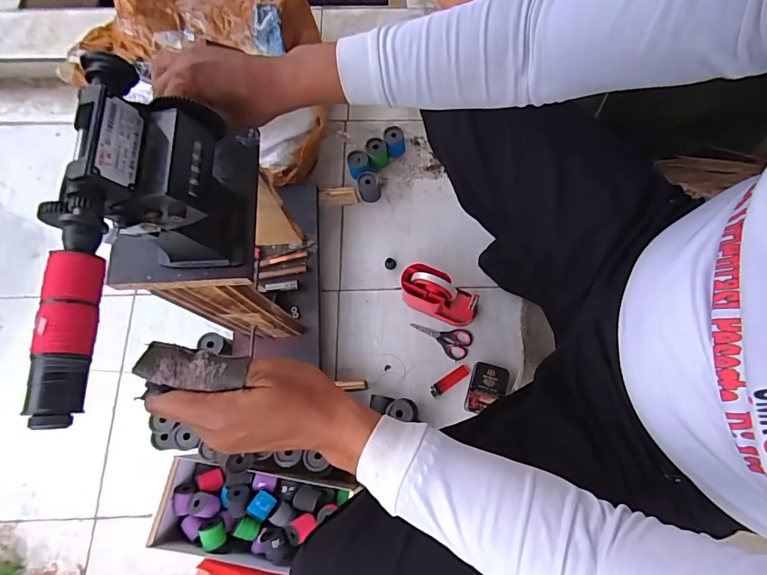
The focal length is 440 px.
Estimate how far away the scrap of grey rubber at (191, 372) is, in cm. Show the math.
Edges: (132, 369), (251, 362)
Actual size ≈ 8.8 cm
Size in pixels = sqrt((251 - 132)^2 + (369 - 362)^2) = 119 px
Depth = focal length * actual size / size in pixels = 440 * 8.8 / 119 = 32.5 cm
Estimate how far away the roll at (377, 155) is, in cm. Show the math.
Edges: (377, 137), (377, 170)
Actual size ≈ 6.9 cm
Size in pixels = 170 - 137 = 33 px
Depth = focal length * actual size / size in pixels = 440 * 6.9 / 33 = 92.0 cm
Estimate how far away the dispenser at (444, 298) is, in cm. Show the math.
Edges: (400, 279), (477, 310)
Actual size ≈ 15.5 cm
Size in pixels = sqrt((477 - 400)^2 + (310 - 279)^2) = 83 px
Depth = focal length * actual size / size in pixels = 440 * 15.5 / 83 = 82.2 cm
